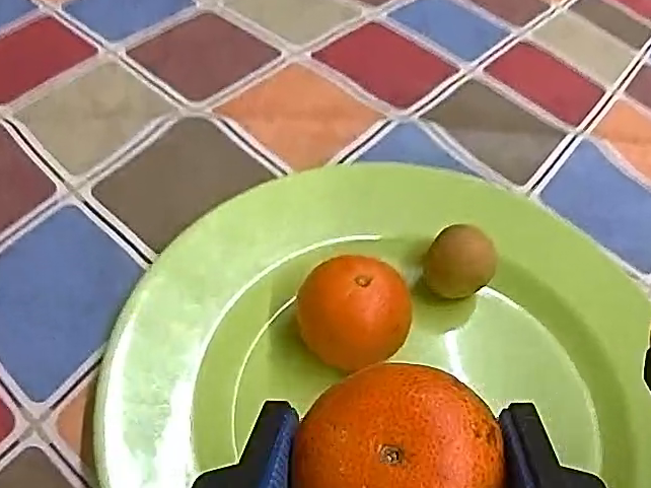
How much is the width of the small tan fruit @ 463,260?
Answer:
3.0 cm
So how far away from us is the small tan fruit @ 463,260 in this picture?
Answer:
23.6 cm
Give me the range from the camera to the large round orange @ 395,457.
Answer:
9.8 cm
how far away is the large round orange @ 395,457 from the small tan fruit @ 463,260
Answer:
14.4 cm
